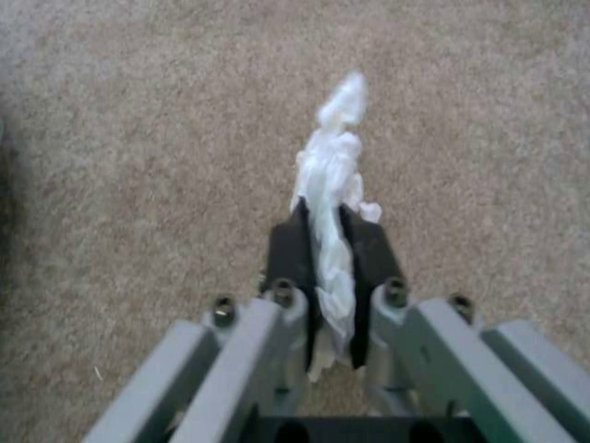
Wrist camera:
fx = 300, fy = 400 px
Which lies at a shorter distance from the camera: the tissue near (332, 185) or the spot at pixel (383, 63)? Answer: The tissue near (332, 185).
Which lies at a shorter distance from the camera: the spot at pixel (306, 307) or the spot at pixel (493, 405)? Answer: The spot at pixel (493, 405).
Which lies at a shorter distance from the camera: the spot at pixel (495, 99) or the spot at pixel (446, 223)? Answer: The spot at pixel (446, 223).
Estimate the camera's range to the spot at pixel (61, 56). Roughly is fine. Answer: Approx. 246 millimetres.
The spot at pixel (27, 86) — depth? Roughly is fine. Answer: Approx. 235 millimetres.
